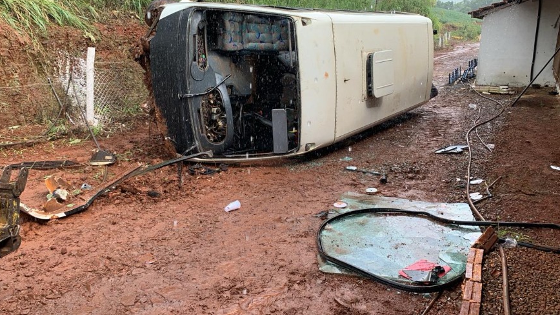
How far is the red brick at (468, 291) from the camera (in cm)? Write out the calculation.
Opposite edges: (469, 280), (465, 300)
True span ≈ 13.4 cm
Span in the image = √((469 - 465)² + (300 - 280)²) = 20 px
Focal length ≈ 430 px
Distance = focal length · true span / span in the image = 430 · 13.4 / 20 = 288.1 cm
